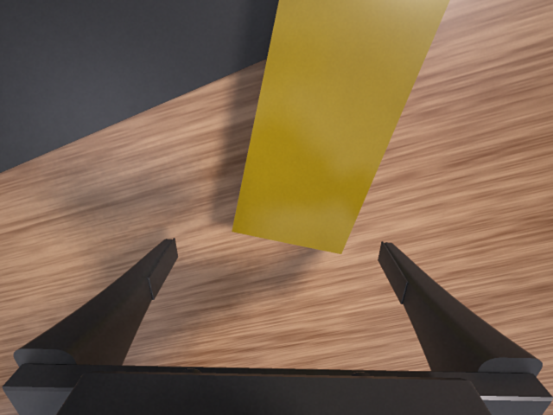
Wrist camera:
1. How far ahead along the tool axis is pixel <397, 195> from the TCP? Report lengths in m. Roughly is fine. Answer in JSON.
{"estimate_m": 0.04}
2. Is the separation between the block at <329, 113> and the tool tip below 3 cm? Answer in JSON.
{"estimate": false}
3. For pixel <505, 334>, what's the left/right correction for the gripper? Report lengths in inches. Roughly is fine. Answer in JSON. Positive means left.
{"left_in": -6}
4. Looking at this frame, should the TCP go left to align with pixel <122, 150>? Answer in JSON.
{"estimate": true}
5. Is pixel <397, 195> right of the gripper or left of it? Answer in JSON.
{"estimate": "right"}
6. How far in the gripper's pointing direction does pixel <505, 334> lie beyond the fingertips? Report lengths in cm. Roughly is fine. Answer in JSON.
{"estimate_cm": 4}
